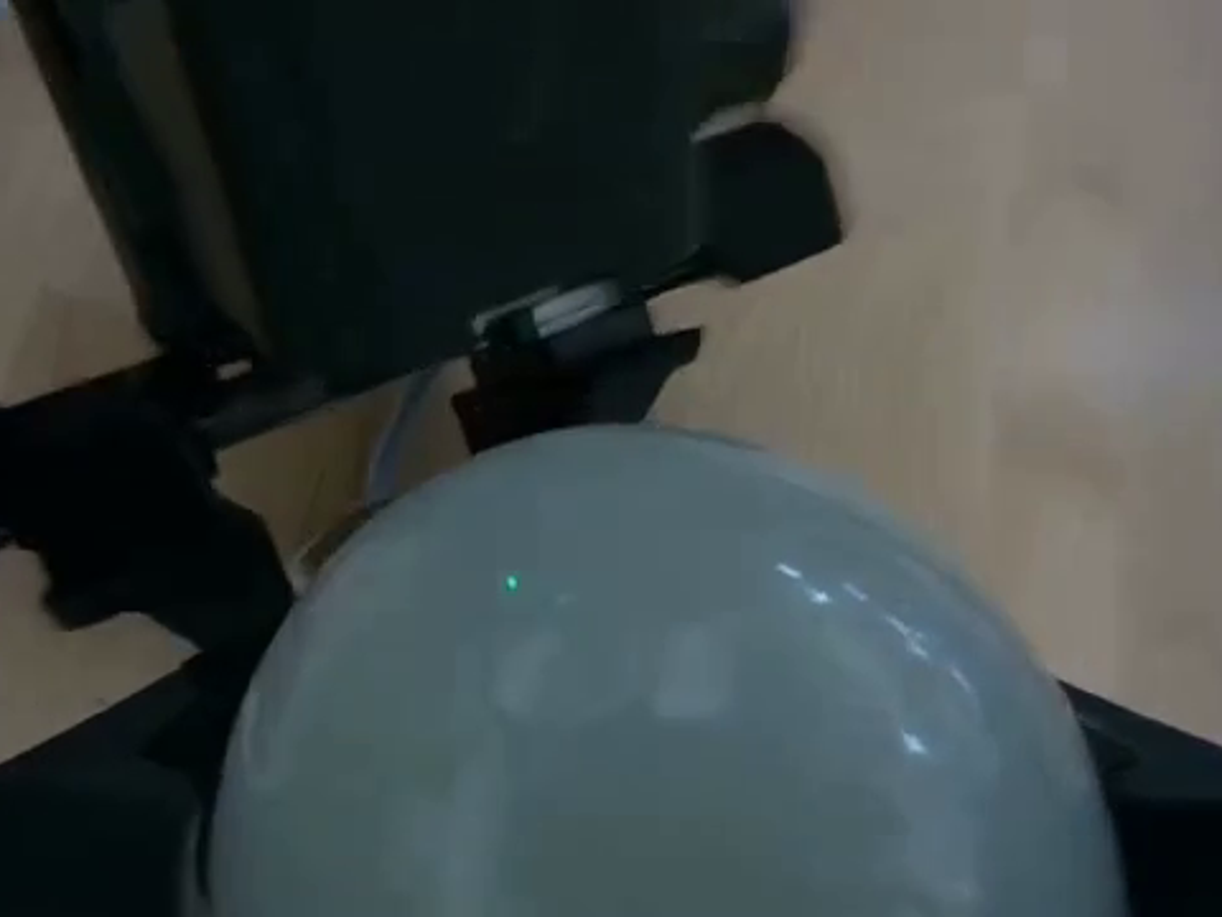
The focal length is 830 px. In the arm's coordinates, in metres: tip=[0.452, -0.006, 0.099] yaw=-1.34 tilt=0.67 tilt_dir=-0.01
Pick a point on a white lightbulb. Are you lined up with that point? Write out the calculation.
White lightbulb: pixel (650, 689)
Spot straight below the gripper: (581, 604)
Offset right in the image: about -0.009 m, after correcting for the viewing angle (in raw pixels, the point is right of the landing spot)
Offset up in the image: about -0.011 m
Image right, in the arm's axes = (cos(yaw), sin(yaw)) = (cos(-1.34), sin(-1.34)) = (0.229, -0.973)
Image up, in the arm's axes = (-sin(yaw), cos(yaw)) = (0.973, 0.229)
Move = offset right * image right + offset up * image up = -0.009 * (0.229, -0.973) + (-0.011) * (0.973, 0.229) = (-0.013, 0.006) m
Target = tip + move = (0.452, -0.006) + (-0.013, 0.006) = (0.439, 0.000) m
Length of the move = sqrt((-0.013)^2 + 0.006^2) = 0.014 m
Lined up (within 0.02 m)? 0.014 < 0.02, so yes
